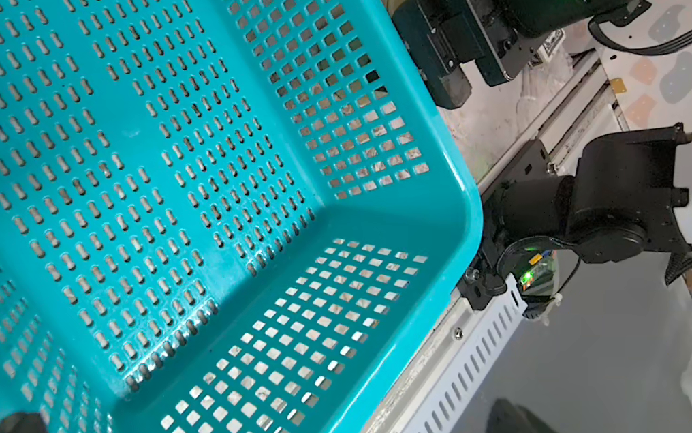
<question>closer one? point (656, 348) / point (189, 13)</question>
<answer>point (189, 13)</answer>
<question>how far between point (258, 16) and point (683, 108)
[mm] Digits only.</question>
<answer>596</answer>
<question>Tell me which of point (683, 108) and point (258, 16) is more distant from the lens.</question>
<answer>point (683, 108)</answer>
<question>How far from the camera would you say point (216, 363) is? [mm] Digits only.</question>
<answer>271</answer>
<question>Estimate the distance that separates point (620, 169) and point (216, 363). [mm] Digits only.</question>
<answer>334</answer>
<question>Would you say point (620, 169) sits under 600 millimetres away from the camera? Reply YES or NO.</question>
<answer>YES.</answer>
<question>Camera distance of point (393, 50)? [mm] Digits only.</question>
<answer>268</answer>
